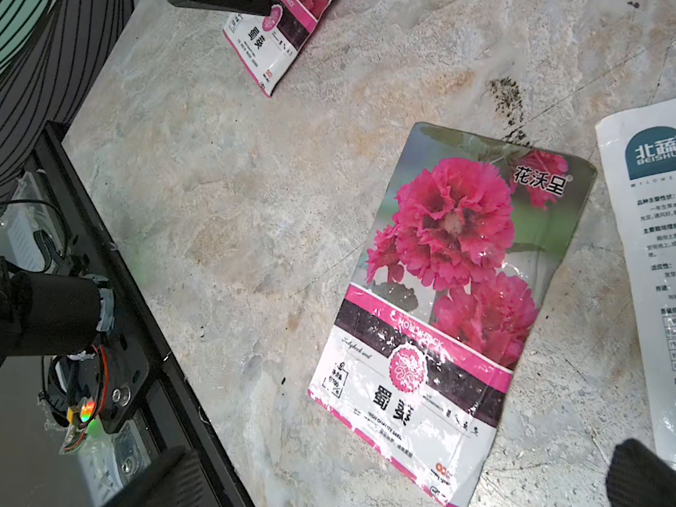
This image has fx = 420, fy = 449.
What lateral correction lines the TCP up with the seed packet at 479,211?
4.6 centimeters right.
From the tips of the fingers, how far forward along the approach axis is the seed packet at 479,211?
14.8 centimeters.
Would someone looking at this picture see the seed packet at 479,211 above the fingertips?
Yes.
